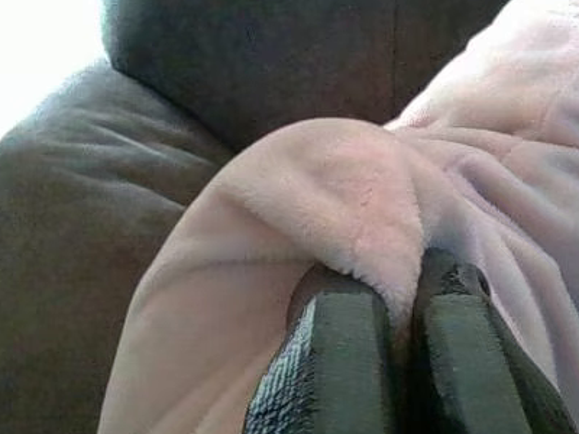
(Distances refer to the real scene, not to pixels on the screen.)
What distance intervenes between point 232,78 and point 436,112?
15.54 inches

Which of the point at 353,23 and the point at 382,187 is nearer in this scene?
the point at 382,187

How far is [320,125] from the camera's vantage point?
11.4 centimetres

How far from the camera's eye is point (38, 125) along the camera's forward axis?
517mm

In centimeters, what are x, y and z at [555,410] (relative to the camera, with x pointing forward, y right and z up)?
(6.0, 2.8, -2.1)

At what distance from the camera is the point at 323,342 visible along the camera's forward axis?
0.07 metres

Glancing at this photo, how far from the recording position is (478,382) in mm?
61

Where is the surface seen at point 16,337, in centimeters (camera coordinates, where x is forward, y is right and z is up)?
(34.4, -15.4, -6.9)

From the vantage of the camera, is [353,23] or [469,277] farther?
[353,23]

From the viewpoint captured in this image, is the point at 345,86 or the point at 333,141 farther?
the point at 345,86

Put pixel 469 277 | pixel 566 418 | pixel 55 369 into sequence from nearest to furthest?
pixel 566 418
pixel 469 277
pixel 55 369

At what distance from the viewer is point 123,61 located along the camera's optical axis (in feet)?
1.86

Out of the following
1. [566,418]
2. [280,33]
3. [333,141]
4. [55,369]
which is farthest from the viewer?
[280,33]

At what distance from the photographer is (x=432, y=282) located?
3.14 inches

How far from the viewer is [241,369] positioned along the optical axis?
11.2 cm

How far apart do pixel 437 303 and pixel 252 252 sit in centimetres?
4.4

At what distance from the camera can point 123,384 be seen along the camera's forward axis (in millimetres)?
126

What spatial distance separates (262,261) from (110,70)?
0.52 metres

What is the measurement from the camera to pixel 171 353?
0.12 meters

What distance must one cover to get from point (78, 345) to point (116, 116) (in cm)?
25.1

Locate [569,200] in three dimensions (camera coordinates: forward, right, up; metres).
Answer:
(0.132, 0.066, 0.004)

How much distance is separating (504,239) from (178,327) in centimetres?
6.9

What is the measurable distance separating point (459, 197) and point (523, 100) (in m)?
0.08
